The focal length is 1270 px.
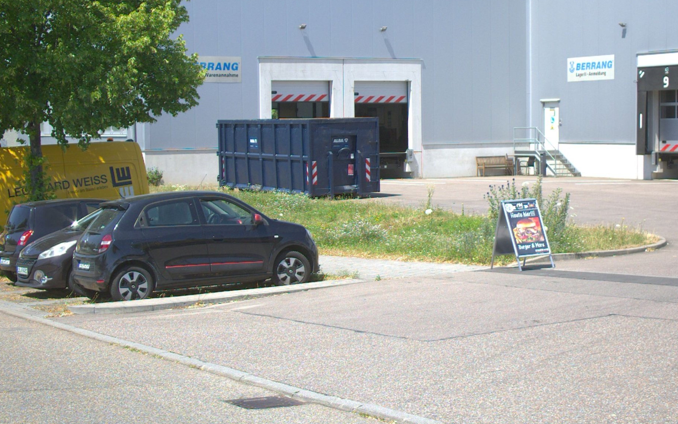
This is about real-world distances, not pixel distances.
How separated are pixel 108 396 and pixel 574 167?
152ft

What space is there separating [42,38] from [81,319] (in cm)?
940

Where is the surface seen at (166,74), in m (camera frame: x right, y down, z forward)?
(-3.35, -2.65, 24.62)

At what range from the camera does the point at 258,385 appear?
10.6 m

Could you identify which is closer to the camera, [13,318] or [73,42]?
[13,318]

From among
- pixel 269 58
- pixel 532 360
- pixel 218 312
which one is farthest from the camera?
pixel 269 58

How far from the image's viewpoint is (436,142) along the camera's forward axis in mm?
54328

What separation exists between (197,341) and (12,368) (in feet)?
7.36

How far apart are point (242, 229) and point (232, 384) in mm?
7647

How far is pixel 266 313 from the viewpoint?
16.0 meters

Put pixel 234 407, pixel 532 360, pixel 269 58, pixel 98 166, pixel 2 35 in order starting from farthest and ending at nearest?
1. pixel 269 58
2. pixel 98 166
3. pixel 2 35
4. pixel 532 360
5. pixel 234 407

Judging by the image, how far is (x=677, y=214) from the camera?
101 ft

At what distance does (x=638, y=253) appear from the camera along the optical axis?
21030 mm

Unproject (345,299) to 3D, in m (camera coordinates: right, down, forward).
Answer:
(0.08, 1.14, 16.61)

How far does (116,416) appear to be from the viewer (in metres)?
9.23

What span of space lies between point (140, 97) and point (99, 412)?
14.3 m

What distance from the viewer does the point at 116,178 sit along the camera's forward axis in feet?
89.7

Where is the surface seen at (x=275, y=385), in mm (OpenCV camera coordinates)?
(-529, 1423, 10492)

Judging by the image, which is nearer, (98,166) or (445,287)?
(445,287)

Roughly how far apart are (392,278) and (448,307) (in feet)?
11.3

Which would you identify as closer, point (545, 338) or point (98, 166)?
point (545, 338)

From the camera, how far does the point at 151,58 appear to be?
80.4ft

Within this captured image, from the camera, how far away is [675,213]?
3072cm
